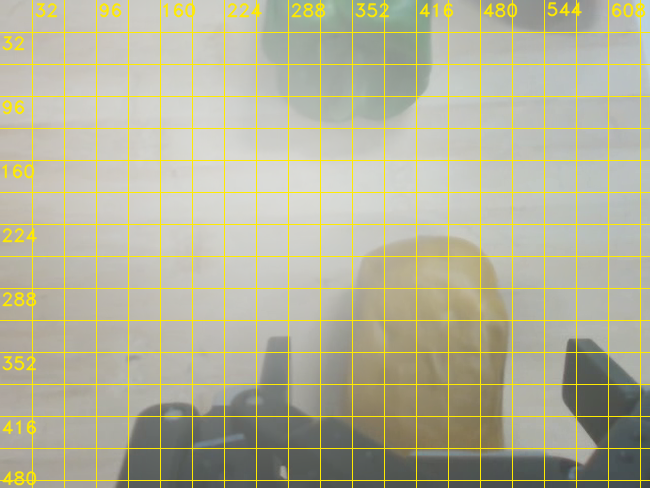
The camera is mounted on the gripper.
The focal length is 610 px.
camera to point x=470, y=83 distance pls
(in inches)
about 10.9 in
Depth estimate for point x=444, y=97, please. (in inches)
about 10.9 in
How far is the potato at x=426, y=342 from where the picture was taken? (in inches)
about 7.8 in
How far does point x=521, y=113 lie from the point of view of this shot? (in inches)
about 10.7 in
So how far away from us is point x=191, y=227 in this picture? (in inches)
about 10.4 in
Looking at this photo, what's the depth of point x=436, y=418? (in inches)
about 7.6 in
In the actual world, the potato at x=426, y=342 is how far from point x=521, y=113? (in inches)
about 5.0 in
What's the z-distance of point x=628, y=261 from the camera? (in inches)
about 10.0 in
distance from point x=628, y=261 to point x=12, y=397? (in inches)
about 10.1 in
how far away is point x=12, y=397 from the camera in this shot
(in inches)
about 9.8 in
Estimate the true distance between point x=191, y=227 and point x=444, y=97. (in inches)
about 5.0 in
